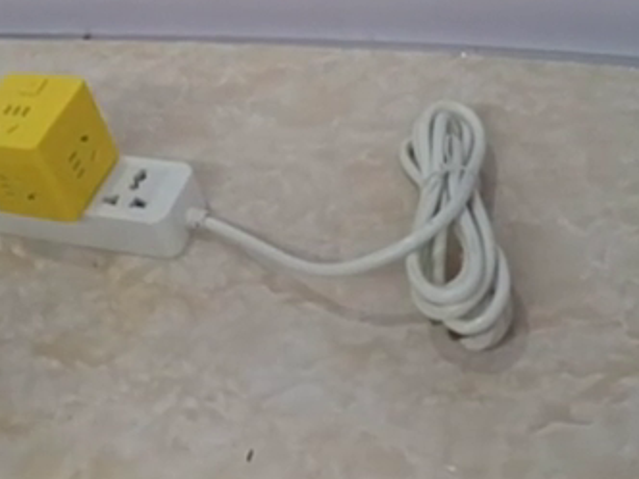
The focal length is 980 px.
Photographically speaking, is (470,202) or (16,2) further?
(16,2)

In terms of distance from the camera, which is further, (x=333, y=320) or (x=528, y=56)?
(x=528, y=56)

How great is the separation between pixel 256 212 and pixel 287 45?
0.16 meters

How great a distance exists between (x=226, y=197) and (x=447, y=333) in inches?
6.70

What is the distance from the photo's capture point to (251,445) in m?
0.46

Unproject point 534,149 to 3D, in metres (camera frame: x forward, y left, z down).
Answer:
(0.565, -0.124, -0.053)

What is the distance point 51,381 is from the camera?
511 millimetres

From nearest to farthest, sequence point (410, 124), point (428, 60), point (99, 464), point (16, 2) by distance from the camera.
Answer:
point (99, 464), point (410, 124), point (428, 60), point (16, 2)

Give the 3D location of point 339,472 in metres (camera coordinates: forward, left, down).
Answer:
(0.443, -0.010, 0.107)

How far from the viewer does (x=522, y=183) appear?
54.8cm

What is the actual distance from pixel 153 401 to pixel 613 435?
0.23 meters

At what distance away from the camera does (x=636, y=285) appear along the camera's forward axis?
485 millimetres

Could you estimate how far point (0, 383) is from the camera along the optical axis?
0.52 metres

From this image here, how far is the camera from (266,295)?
52.5 cm

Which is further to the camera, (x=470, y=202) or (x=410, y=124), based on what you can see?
(x=410, y=124)

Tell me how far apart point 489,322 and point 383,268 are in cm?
9.1

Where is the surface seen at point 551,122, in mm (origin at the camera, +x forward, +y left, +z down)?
(578, -138, -70)

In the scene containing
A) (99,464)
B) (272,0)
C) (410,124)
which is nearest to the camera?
(99,464)

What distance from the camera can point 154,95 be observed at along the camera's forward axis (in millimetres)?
669

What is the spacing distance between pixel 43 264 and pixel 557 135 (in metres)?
0.31

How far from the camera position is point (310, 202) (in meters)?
0.57

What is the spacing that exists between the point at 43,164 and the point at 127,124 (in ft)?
0.48

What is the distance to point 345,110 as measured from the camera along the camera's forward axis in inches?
24.39
